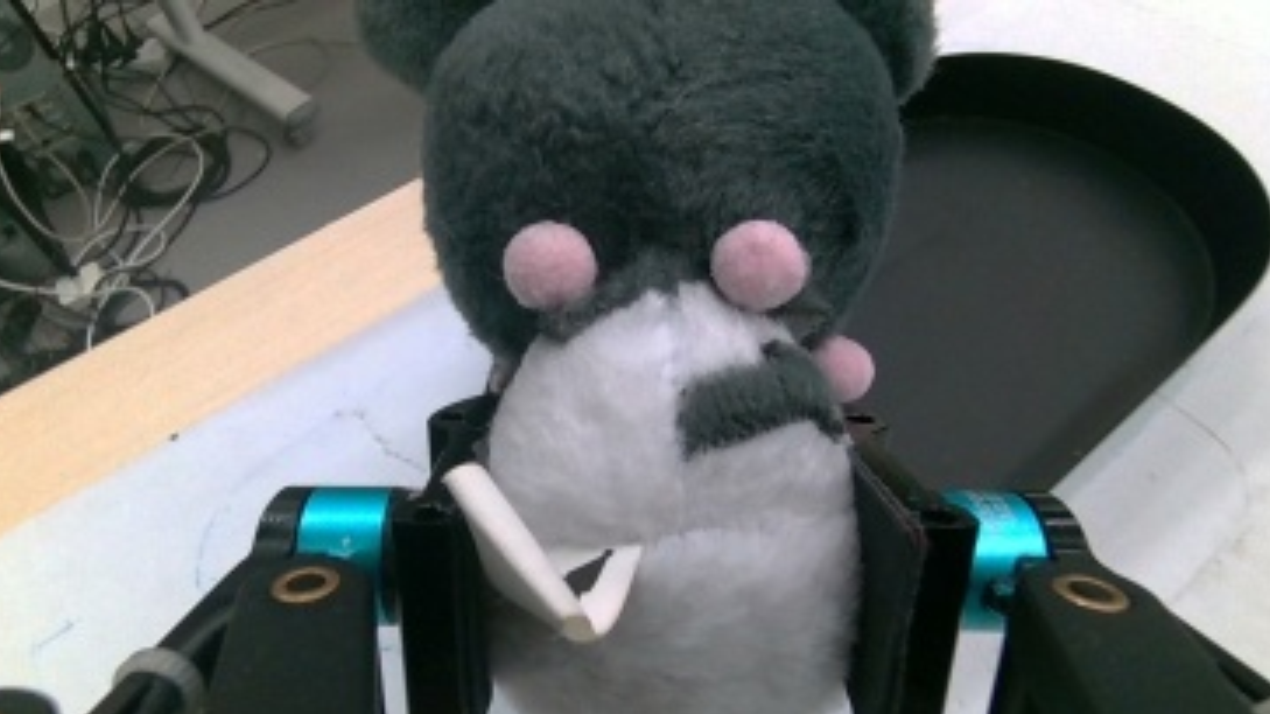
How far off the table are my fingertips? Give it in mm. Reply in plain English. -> I'd estimate 121 mm.
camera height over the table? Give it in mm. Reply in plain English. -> It's 221 mm up.
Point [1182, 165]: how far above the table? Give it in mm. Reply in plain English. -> Its height is 16 mm.
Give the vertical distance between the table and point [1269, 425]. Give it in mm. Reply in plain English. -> Its height is 0 mm.
